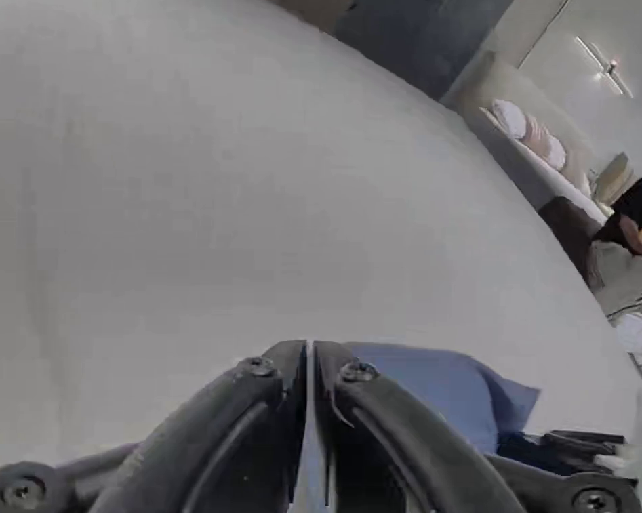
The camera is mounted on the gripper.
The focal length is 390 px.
**Question:** I'd like the distance from the camera to the point at 93,70. Use mm.
**Answer:** 326 mm

**Question:** Estimate the real-world distance between the point at 259,316 and the point at 433,33. Use mm.
**Answer:** 3083 mm

**Question:** How far into the scene is the point at 433,33, counting from the camera, in mm?
**Answer:** 2598 mm

